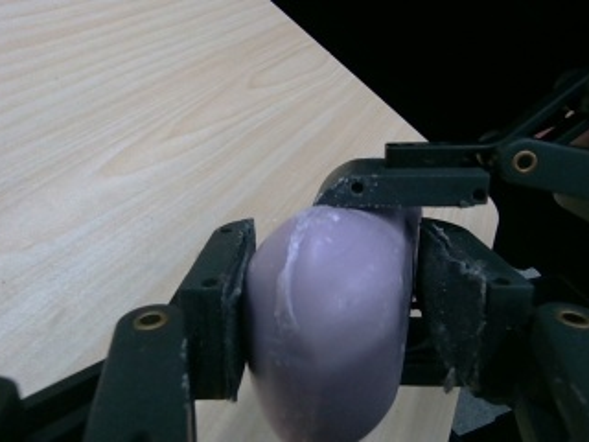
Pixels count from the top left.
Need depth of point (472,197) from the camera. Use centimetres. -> 9.3
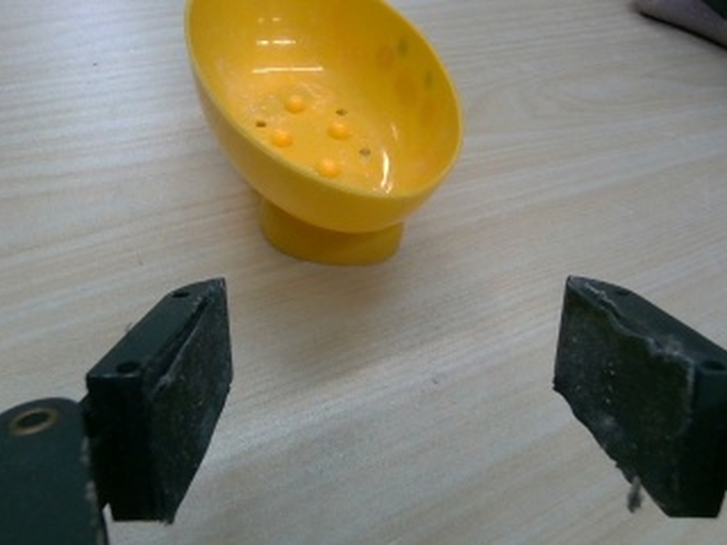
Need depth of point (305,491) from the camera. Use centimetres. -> 12.9
